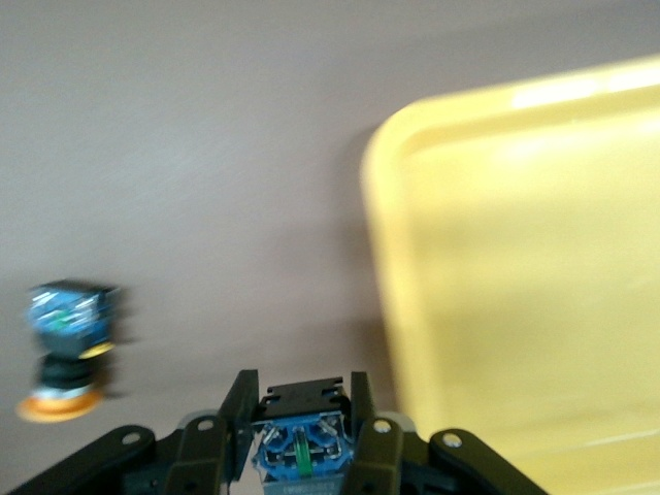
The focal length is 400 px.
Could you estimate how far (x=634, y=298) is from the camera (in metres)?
0.26

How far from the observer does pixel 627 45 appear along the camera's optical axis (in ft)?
0.79

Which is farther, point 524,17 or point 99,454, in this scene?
point 524,17

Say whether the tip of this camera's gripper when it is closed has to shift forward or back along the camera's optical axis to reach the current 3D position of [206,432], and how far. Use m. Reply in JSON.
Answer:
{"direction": "back", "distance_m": 0.050}

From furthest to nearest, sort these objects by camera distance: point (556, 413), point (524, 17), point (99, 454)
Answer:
point (556, 413)
point (524, 17)
point (99, 454)

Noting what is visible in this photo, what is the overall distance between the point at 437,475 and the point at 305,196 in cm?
17.8

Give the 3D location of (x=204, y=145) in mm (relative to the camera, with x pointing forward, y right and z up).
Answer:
(245, -79, 63)

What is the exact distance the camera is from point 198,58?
0.782ft

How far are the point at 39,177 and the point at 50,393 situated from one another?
0.428 ft

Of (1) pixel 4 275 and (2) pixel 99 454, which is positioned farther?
(1) pixel 4 275

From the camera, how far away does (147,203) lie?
0.25 meters

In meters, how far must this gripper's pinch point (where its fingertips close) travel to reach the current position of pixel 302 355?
0.10

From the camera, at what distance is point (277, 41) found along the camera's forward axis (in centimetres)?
23.8

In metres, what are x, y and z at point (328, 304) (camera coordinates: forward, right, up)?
(0.258, -0.003, -0.036)

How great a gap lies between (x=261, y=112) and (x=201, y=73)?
0.04 m

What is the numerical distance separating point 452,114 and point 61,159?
0.769ft

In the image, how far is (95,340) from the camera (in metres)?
0.24

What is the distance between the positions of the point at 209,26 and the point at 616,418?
1.206 ft

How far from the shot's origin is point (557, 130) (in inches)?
9.70

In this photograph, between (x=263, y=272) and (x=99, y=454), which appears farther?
(x=263, y=272)

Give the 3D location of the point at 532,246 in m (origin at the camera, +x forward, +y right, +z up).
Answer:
(0.255, 0.128, 0.001)

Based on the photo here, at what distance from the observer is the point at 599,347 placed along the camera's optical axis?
265 millimetres

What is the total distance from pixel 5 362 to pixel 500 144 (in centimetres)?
34.9

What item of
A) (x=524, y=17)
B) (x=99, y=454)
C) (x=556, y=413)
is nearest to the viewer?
(x=99, y=454)

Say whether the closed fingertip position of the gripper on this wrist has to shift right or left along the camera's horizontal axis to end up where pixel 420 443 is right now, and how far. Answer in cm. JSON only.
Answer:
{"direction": "right", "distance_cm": 3.6}

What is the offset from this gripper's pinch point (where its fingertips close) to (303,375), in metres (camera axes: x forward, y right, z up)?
(0.101, -0.008, -0.024)

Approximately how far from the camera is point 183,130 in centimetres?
24.3
